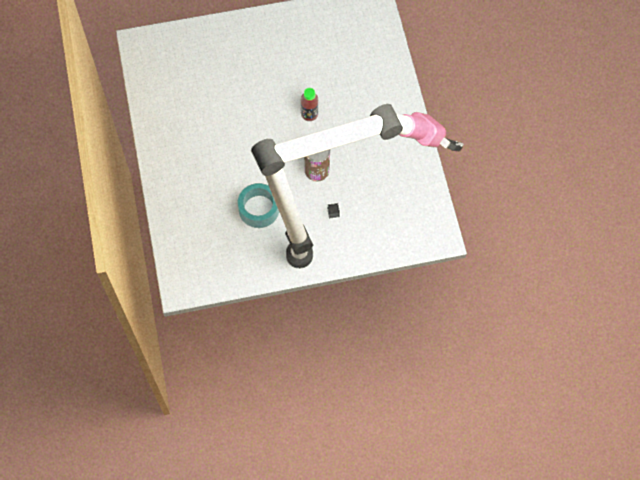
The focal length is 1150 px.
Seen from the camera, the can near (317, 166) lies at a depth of 290 cm.
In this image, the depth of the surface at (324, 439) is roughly 363 cm.
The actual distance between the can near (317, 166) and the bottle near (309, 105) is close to 18 cm.
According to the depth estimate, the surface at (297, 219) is 264 cm from the camera.
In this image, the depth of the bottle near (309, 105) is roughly 298 cm.
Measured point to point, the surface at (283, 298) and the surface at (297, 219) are 119 cm apart.
